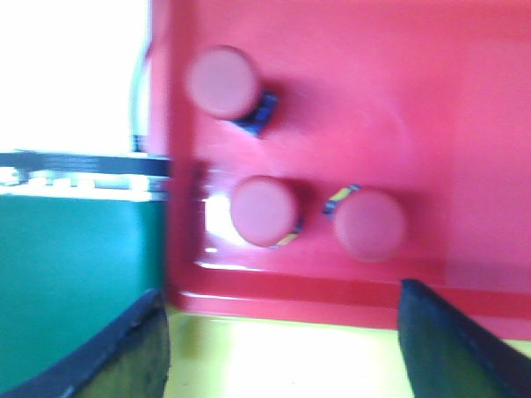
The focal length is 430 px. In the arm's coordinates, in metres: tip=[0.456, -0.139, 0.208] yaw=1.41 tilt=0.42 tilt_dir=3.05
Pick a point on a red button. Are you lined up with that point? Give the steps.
Red button: at (223, 79)
Where the gripper would land: (294, 262)
Offset right in the image ≈ -0.034 m
Offset up in the image ≈ 0.101 m
Image right, in the arm's axes = (cos(yaw), sin(yaw)) = (cos(1.41), sin(1.41)) = (0.160, 0.987)
Image up, in the arm's axes = (-sin(yaw), cos(yaw)) = (-0.987, 0.160)
Move = offset right × image right + offset up × image up = -0.034 × (0.160, 0.987) + 0.101 × (-0.987, 0.160) = (-0.105, -0.017) m
Goal = tip + move = (0.456, -0.139) + (-0.105, -0.017) = (0.351, -0.156) m
Distance to move = √((-0.105)² + (-0.017)²) = 0.106 m
Lined up (within 0.02 m)? 0.106 ≥ 0.02, so no
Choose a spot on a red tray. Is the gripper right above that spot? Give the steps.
Red tray: at (426, 101)
Where the gripper would land: (294, 262)
Offset right in the image ≈ 0.091 m
Offset up in the image ≈ 0.107 m
Image right, in the arm's axes = (cos(yaw), sin(yaw)) = (cos(1.41), sin(1.41)) = (0.160, 0.987)
Image up, in the arm's axes = (-sin(yaw), cos(yaw)) = (-0.987, 0.160)
Move = offset right × image right + offset up × image up = 0.091 × (0.160, 0.987) + 0.107 × (-0.987, 0.160) = (-0.091, 0.107) m
Goal = tip + move = (0.456, -0.139) + (-0.091, 0.107) = (0.365, -0.032) m
Distance to move = √((-0.091)² + 0.107²) = 0.140 m
Lined up (within 0.02 m)? 0.140 ≥ 0.02, so no
